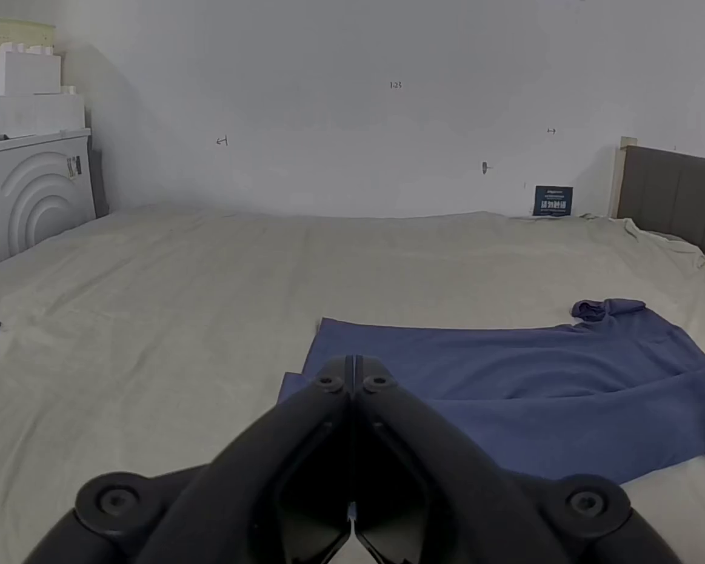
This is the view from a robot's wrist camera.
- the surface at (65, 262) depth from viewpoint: 0.684m
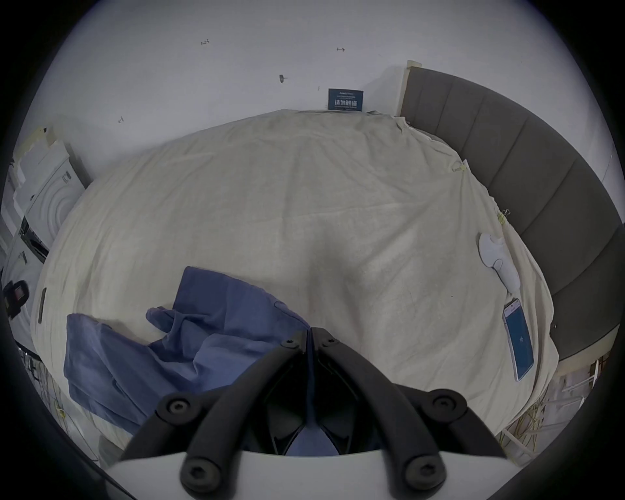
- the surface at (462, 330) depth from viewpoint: 0.193m
